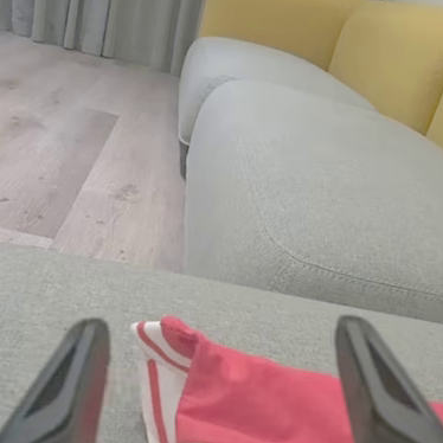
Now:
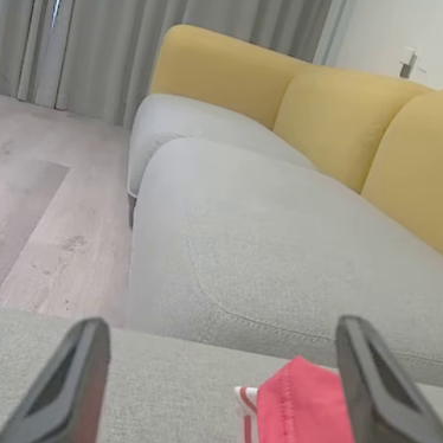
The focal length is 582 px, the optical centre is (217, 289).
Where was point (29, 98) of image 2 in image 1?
[75, 47]
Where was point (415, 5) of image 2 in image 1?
out of view
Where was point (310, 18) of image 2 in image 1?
out of view
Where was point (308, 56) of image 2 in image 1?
out of view
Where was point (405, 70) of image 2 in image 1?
out of view
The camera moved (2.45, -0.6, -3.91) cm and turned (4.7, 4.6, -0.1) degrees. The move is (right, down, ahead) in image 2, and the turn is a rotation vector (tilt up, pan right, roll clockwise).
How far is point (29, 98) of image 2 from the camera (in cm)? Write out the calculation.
In image 1: (75, 47)
Lens distortion: small
Corrected for the turn = (75, 47) rotated by (-4.7, -4.6, 0.1) degrees = (30, 96)
Parallax in y = 96 - 98 = -2 px, too small to triangulate
Estimated depth ≈ 343.2 cm
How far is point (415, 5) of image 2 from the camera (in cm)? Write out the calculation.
In image 1: out of view, so can't triangulate
Estimated depth ≈ 233.1 cm
